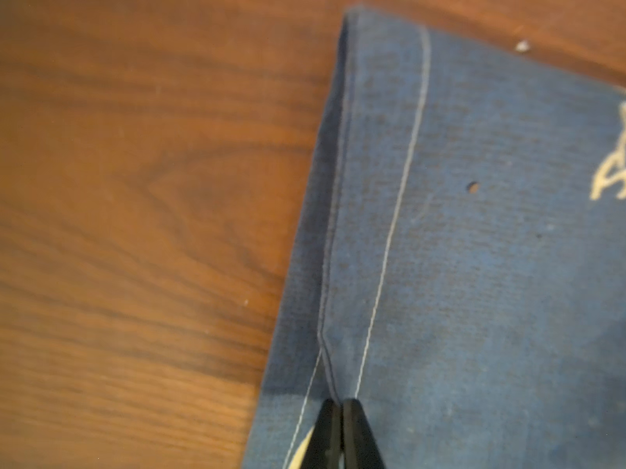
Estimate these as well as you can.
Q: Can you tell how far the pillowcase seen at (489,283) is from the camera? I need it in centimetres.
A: 8.2 cm.
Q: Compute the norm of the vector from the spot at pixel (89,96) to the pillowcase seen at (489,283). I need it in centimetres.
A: 13.4 cm.
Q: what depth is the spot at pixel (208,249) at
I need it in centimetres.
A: 9.2 cm.
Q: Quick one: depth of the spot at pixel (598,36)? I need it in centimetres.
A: 7.7 cm.
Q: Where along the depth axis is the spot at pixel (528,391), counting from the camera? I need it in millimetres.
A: 94 mm.
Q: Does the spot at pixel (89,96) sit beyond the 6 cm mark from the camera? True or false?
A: True.
